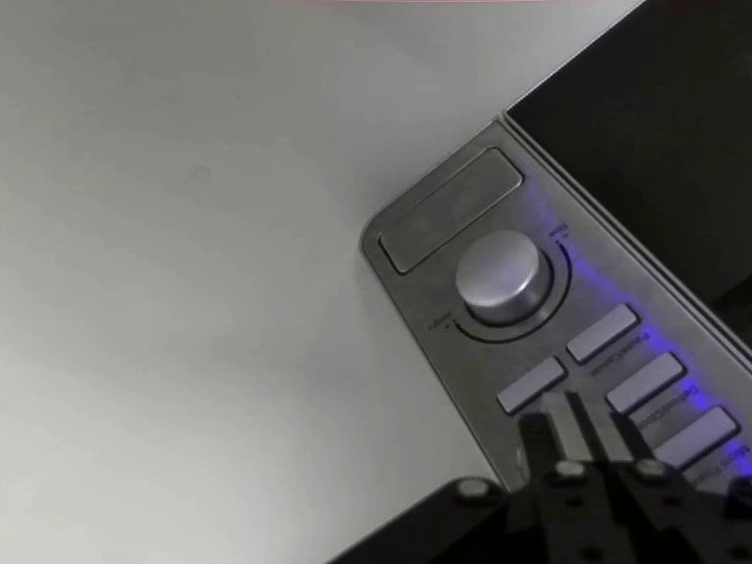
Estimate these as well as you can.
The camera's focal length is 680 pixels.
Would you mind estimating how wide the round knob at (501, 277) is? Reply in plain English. Roughly 1.2 inches.
